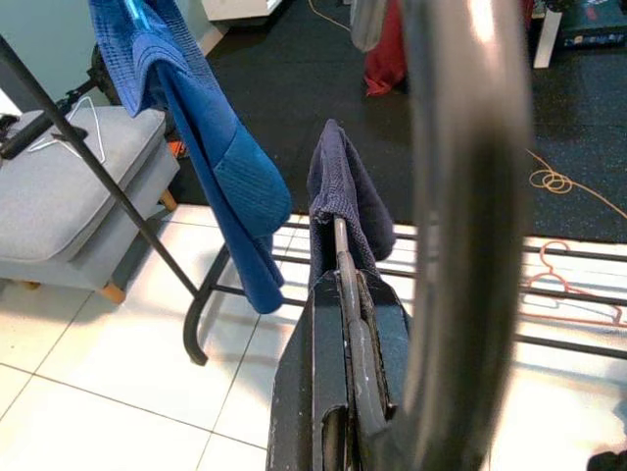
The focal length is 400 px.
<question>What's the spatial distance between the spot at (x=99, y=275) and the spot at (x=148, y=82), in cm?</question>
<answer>The direct distance between the spot at (x=99, y=275) and the spot at (x=148, y=82) works out to 75.4 cm.</answer>
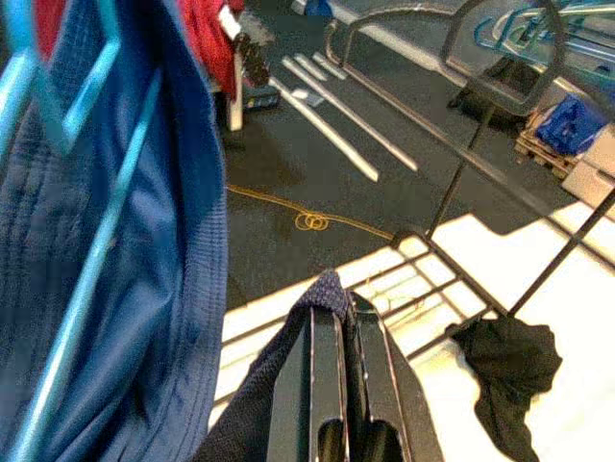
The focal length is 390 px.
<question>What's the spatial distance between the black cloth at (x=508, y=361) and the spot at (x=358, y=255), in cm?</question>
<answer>The direct distance between the black cloth at (x=508, y=361) and the spot at (x=358, y=255) works out to 46.1 cm.</answer>
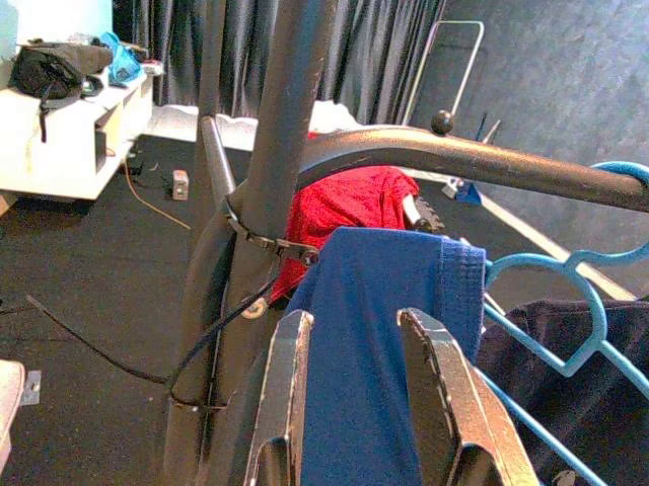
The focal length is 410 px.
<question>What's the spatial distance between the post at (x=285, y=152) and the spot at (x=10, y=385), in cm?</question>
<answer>The direct distance between the post at (x=285, y=152) and the spot at (x=10, y=385) works out to 76.4 cm.</answer>
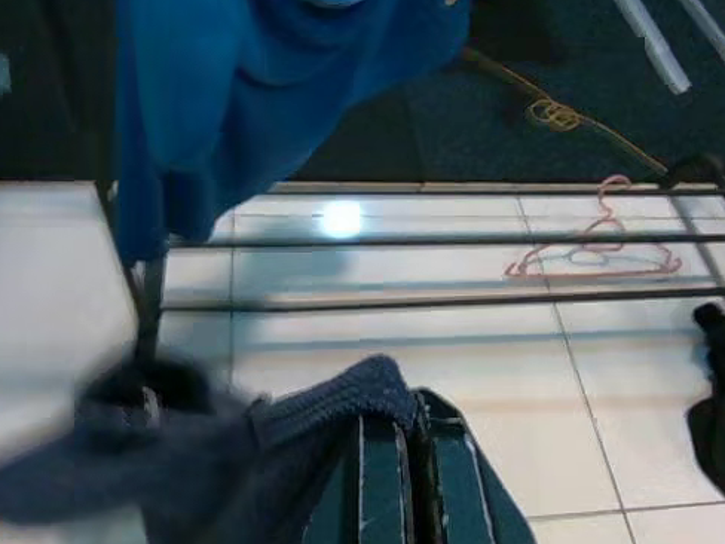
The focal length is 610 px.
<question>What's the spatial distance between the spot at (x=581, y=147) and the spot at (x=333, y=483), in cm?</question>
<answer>The direct distance between the spot at (x=581, y=147) and the spot at (x=333, y=483) works out to 128.9 cm.</answer>
